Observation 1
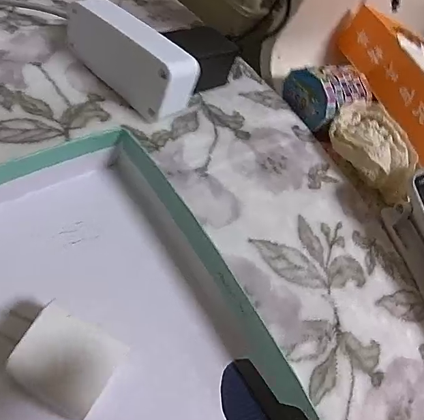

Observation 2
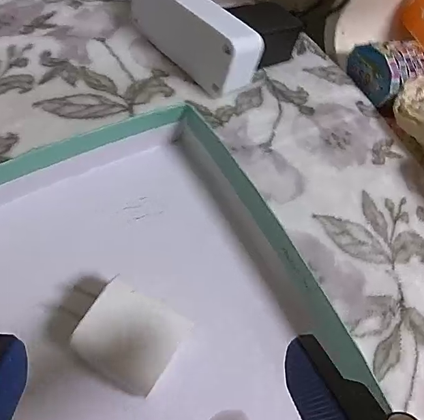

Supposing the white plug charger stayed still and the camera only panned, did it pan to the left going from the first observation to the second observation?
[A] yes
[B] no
A
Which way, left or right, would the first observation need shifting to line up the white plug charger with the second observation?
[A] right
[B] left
A
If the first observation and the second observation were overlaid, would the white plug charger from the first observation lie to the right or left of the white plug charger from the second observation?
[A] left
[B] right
A
